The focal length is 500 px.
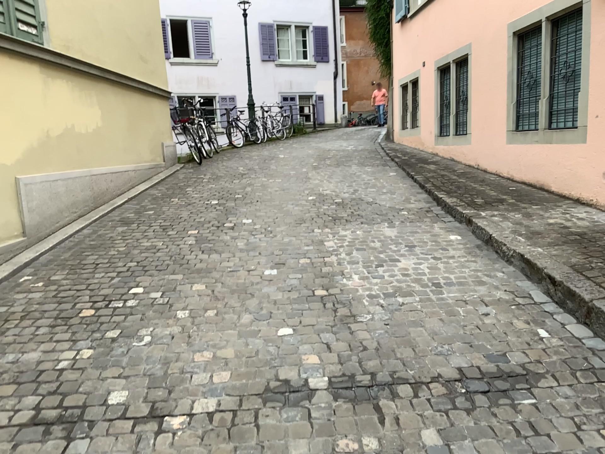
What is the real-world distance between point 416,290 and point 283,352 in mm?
1108

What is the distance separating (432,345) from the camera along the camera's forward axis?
2.62 meters

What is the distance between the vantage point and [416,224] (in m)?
4.82

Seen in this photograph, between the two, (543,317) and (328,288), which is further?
(328,288)

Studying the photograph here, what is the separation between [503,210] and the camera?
15.8 ft

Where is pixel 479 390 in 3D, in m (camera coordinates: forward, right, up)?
(2.24, 0.81, -0.73)

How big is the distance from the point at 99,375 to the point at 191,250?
187 centimetres

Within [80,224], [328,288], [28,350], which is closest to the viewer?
[28,350]

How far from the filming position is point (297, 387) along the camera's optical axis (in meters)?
2.31

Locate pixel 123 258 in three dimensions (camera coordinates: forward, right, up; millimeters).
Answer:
(4121, -1430, -250)

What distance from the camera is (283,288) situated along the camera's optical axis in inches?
135

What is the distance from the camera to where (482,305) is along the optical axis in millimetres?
3049

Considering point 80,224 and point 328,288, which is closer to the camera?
point 328,288

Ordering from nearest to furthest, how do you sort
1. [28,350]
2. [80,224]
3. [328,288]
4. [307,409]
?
[307,409] → [28,350] → [328,288] → [80,224]

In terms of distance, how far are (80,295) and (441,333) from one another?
92.8 inches

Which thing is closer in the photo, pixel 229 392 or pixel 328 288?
pixel 229 392

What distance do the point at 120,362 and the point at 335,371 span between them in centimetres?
110

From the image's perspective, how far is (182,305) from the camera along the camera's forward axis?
10.6 ft

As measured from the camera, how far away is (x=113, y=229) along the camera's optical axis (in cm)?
488

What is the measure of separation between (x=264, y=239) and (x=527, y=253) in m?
2.13

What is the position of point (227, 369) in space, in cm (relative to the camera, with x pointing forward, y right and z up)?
(248, -35, -70)

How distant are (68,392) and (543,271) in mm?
2844

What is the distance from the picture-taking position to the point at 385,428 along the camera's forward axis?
203 centimetres
